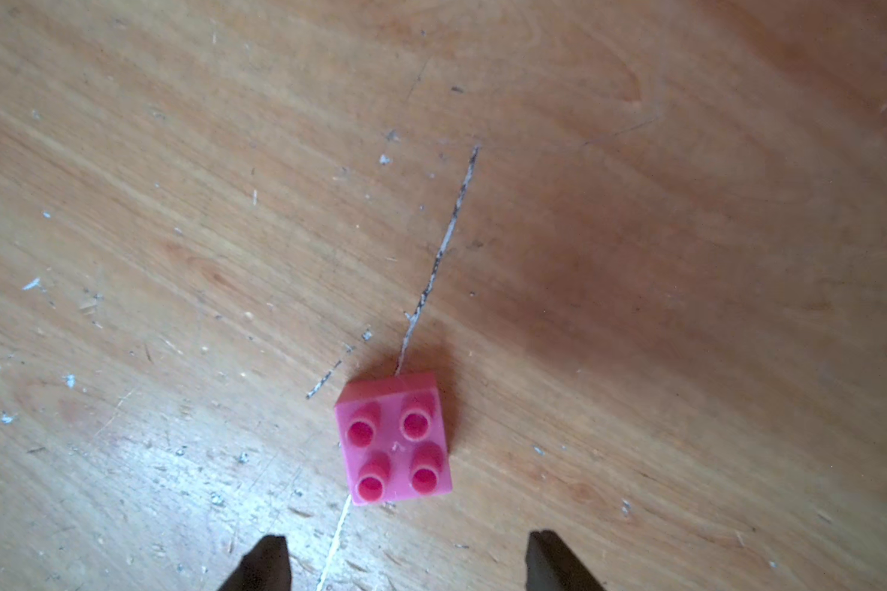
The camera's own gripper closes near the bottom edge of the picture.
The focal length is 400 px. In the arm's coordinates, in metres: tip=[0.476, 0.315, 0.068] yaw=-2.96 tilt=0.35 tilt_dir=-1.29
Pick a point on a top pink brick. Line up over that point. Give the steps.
Top pink brick: at (390, 420)
Going straight down, the gripper lands at: (413, 492)
Error right in the image ≈ -0.007 m
Error up in the image ≈ 0.021 m
Image right, in the arm's axes = (cos(yaw), sin(yaw)) = (cos(-2.96), sin(-2.96)) = (-0.984, -0.181)
Image up, in the arm's axes = (-sin(yaw), cos(yaw)) = (0.181, -0.984)
Move = error right · image right + error up · image up = -0.007 · (-0.984, -0.181) + 0.021 · (0.181, -0.984) = (0.011, -0.019) m
Target = tip + move = (0.476, 0.315) + (0.011, -0.019) = (0.487, 0.296) m
Distance to move = √(0.011² + (-0.019)²) = 0.022 m
Already lined up (within 0.02 m)? 0.022 ≥ 0.02, so no
